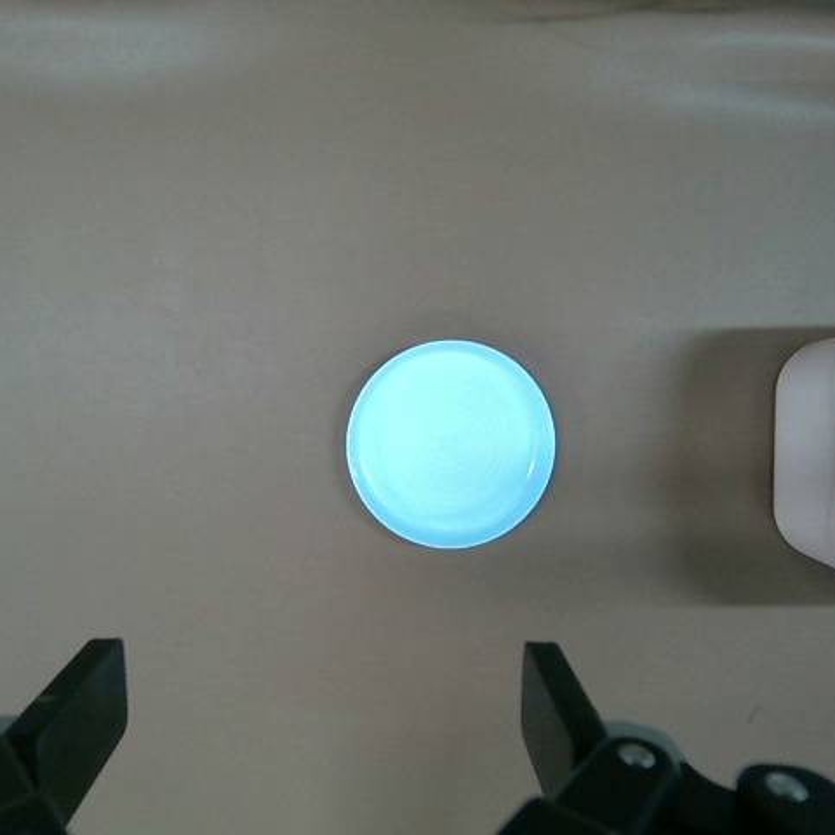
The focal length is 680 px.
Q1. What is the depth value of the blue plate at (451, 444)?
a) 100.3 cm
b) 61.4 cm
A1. b

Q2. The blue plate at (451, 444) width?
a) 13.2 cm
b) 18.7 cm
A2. b

